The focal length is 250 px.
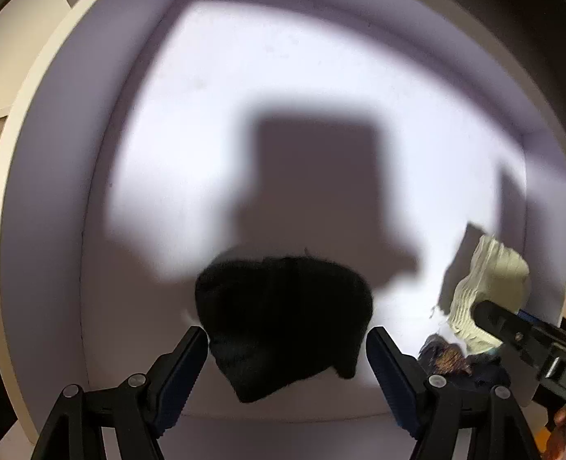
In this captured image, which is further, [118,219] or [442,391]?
[118,219]

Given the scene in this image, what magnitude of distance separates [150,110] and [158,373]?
15.7 cm

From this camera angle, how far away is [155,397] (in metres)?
0.056

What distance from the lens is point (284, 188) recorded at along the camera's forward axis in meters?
0.156

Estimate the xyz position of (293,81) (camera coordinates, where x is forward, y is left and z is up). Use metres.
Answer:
(0.157, -0.007, 0.106)

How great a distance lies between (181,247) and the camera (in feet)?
0.478

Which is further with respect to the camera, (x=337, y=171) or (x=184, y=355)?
(x=337, y=171)

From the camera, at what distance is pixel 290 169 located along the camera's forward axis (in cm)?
15.7

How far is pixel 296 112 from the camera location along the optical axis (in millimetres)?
158

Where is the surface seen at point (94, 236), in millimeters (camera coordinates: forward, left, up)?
(135, 126, -1)

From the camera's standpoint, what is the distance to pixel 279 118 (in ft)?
0.511

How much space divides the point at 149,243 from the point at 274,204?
8.3 cm

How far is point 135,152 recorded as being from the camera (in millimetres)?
140

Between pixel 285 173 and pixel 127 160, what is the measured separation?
0.105m

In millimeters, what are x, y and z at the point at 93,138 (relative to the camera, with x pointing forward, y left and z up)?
(122, 122, 63)

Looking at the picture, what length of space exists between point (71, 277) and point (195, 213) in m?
0.097

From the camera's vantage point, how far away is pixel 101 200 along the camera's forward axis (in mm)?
136

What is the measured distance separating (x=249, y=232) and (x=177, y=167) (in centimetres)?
6.2

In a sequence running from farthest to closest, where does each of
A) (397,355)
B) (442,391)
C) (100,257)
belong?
(100,257) → (397,355) → (442,391)

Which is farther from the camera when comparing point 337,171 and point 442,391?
point 337,171

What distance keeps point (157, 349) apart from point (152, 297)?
0.120ft

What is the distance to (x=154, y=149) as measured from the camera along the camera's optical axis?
0.143 metres

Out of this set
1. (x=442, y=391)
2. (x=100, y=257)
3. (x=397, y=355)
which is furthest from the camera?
(x=100, y=257)
